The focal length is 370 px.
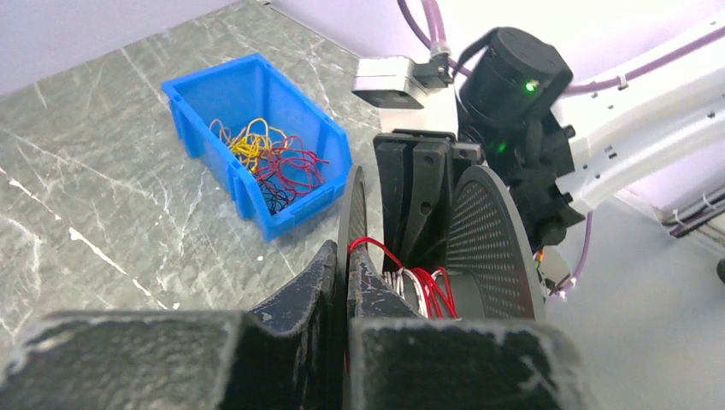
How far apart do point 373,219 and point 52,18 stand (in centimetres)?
57.9

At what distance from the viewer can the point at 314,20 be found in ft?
2.835

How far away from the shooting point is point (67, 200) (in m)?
0.480

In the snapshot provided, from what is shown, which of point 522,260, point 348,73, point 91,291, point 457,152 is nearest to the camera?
point 522,260

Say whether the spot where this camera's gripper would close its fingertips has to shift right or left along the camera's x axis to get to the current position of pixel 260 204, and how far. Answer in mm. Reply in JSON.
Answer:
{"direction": "left", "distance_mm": 113}

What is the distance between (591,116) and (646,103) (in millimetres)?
44

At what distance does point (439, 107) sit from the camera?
0.256 m

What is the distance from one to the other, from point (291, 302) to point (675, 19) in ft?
2.312

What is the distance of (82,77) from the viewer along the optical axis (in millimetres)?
608

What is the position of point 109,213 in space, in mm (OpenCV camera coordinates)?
(-331, 9, 481)

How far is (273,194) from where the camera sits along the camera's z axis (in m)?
0.530

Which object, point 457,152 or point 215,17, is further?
point 215,17

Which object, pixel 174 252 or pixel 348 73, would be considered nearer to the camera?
pixel 174 252

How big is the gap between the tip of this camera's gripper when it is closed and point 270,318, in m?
0.074

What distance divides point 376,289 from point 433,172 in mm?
169

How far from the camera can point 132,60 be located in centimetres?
65.4

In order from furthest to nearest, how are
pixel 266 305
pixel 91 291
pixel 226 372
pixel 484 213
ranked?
pixel 91 291 → pixel 484 213 → pixel 266 305 → pixel 226 372

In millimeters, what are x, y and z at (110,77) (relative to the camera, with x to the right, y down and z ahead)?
(-426, -221, 620)

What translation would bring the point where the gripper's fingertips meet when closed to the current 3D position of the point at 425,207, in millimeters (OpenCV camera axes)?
(51, -17, 113)

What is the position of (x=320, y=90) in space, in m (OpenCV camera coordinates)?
(-0.079, -0.225, 0.708)

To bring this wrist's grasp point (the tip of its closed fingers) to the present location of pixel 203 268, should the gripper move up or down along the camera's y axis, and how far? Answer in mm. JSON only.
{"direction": "down", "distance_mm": 60}

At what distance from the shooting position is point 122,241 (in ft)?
1.520

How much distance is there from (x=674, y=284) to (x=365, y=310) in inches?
29.08

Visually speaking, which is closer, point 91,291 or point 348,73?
point 91,291

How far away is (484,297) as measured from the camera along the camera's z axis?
0.169 m

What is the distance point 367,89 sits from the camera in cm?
23.7

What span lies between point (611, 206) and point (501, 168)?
0.460 meters
